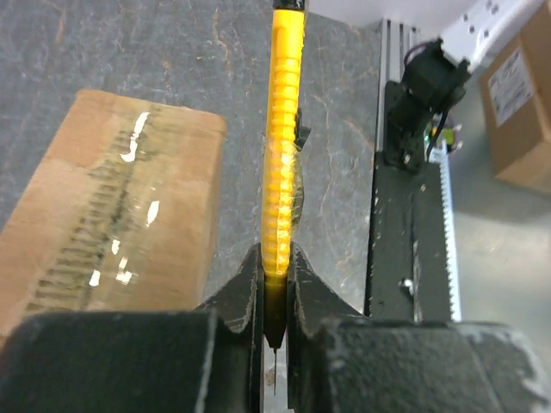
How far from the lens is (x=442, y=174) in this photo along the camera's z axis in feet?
1.834

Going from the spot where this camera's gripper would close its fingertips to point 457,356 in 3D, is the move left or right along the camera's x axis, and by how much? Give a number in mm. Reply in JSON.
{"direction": "right", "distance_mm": 18}

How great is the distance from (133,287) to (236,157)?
1.110 ft

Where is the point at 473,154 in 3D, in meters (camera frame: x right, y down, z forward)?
(0.344, -0.095, 0.596)

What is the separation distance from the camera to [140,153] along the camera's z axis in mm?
217

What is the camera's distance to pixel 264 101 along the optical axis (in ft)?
1.828

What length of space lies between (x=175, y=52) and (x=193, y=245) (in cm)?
49.0

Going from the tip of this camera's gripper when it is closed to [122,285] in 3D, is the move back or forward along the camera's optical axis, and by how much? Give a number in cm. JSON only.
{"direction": "forward", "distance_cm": 2.7}

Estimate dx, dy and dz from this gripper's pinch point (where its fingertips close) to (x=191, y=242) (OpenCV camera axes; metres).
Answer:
(-0.050, 0.001, 0.047)

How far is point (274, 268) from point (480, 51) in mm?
471

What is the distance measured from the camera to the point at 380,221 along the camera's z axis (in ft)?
1.614

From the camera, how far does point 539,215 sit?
0.560m

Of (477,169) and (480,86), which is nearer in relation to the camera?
(477,169)

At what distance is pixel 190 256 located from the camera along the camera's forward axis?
0.192 m

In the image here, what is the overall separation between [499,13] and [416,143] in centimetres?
20.7

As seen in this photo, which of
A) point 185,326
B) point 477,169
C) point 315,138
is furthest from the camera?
point 477,169

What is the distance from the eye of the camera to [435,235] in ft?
1.633

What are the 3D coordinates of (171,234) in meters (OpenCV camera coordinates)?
(-0.063, 0.016, 0.196)

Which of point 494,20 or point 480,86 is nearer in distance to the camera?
point 494,20

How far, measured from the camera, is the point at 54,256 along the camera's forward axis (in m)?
0.177

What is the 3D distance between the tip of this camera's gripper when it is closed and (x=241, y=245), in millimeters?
290

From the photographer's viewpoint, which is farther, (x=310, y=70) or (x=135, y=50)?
(x=310, y=70)

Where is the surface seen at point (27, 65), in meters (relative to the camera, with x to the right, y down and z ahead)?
(-0.375, -0.211, 0.496)

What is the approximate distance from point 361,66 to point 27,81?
558 millimetres

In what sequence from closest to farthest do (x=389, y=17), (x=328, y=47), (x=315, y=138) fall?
(x=315, y=138) → (x=328, y=47) → (x=389, y=17)

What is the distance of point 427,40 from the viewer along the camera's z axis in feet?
2.422

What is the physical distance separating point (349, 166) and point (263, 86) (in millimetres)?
201
